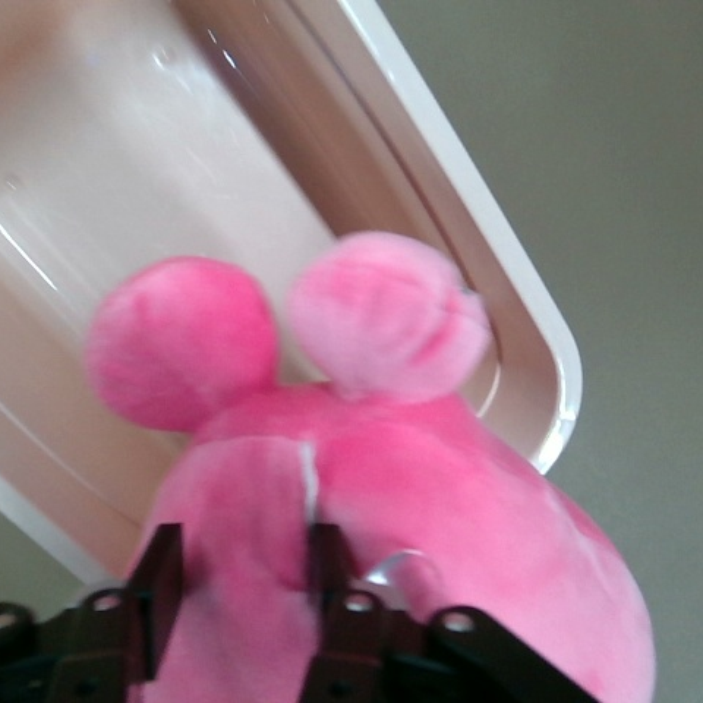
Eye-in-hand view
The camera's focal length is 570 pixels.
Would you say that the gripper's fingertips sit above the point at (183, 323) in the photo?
no
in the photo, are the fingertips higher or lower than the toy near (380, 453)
lower
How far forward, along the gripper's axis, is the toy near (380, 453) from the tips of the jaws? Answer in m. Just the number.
0.006
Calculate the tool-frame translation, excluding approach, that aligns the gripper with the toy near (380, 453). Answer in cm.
3.7 to the right; 3.0 up
